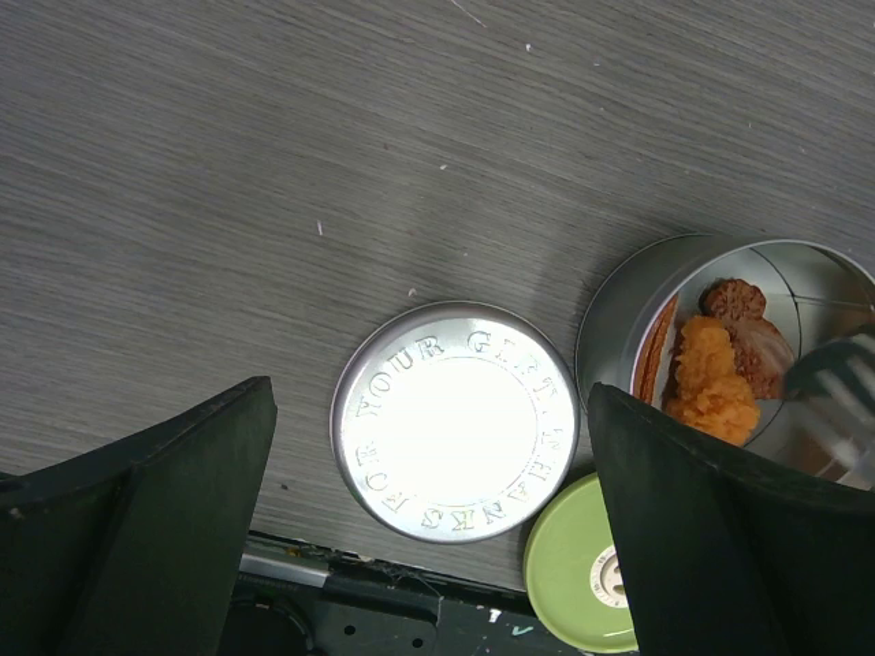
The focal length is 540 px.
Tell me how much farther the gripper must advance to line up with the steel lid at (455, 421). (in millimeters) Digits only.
58
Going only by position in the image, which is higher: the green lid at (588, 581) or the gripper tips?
the gripper tips
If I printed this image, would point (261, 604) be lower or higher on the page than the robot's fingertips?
lower
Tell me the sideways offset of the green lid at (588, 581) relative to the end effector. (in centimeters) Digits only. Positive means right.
9.0
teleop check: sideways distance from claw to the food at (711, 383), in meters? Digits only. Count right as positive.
0.143
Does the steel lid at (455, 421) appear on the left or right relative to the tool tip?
right
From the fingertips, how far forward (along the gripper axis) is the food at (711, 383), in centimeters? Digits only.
7.2
